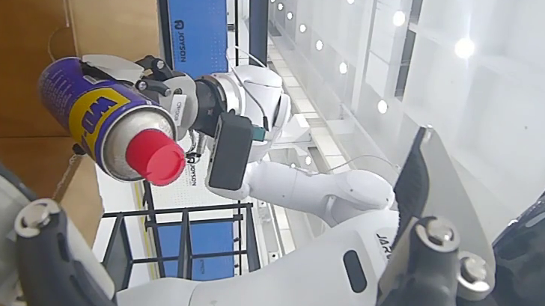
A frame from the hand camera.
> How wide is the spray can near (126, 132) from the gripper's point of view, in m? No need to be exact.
Around 0.06 metres
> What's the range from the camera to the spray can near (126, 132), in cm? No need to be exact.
Around 25 centimetres
